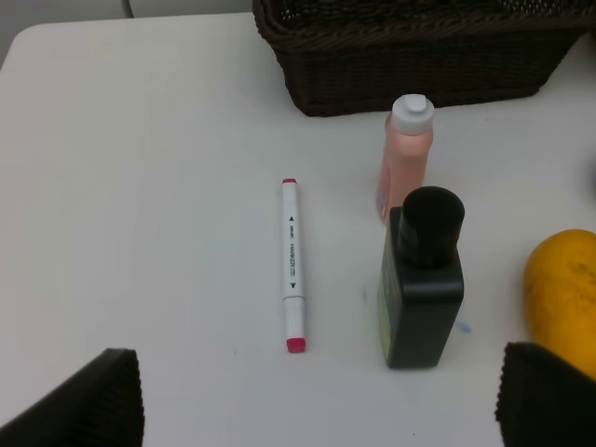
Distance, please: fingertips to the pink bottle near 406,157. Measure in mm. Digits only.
285
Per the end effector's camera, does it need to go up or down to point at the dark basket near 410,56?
up
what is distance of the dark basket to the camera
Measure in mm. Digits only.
469
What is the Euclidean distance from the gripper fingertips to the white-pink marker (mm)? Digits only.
291
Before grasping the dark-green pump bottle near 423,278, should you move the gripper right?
yes
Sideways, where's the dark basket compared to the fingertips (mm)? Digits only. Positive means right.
+87
